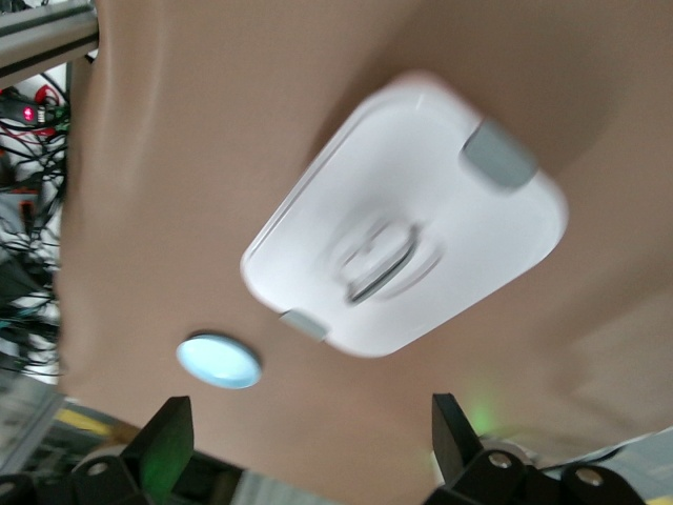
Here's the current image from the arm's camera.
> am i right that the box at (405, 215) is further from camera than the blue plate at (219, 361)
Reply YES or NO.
NO
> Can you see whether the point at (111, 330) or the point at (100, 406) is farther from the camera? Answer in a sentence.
I'd go with the point at (100, 406).
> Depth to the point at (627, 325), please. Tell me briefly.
Close to 0.628 metres.
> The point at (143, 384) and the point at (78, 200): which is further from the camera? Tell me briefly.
The point at (143, 384), I'd say.
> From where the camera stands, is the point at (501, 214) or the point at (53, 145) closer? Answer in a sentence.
The point at (501, 214) is nearer.
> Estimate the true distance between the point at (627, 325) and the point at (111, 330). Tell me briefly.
Best guess: 0.997 metres.
